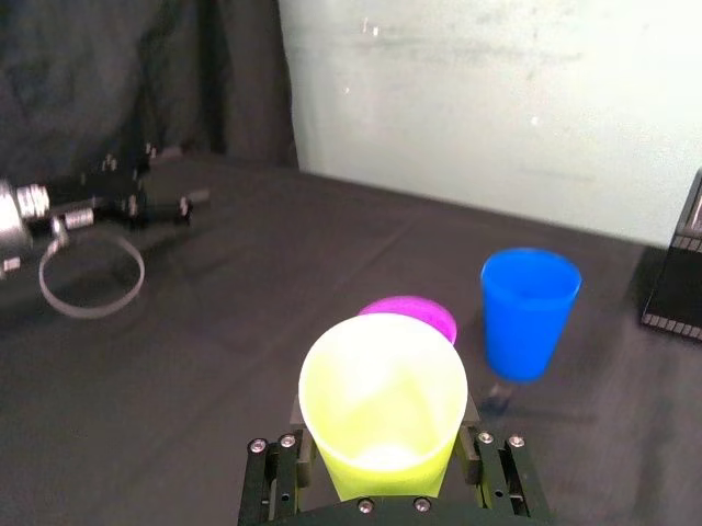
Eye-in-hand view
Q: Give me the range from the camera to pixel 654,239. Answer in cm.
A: Approximately 69.2 cm.
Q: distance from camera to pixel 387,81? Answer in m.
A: Approximately 0.850 m.
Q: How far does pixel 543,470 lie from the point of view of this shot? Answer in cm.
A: Approximately 26.5 cm.
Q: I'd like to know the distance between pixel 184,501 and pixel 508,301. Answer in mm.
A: Approximately 241 mm.
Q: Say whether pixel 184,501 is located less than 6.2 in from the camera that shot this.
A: Nope.
